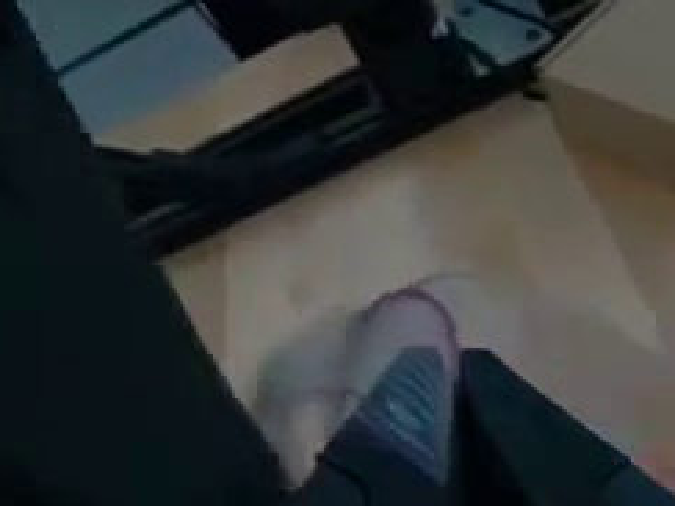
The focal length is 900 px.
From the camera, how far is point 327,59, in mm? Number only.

646

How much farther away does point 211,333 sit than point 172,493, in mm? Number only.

430

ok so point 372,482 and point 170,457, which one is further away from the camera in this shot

point 170,457

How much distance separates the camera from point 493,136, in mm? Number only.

521

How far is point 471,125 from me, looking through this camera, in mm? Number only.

538

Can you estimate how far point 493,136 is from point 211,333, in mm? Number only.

200

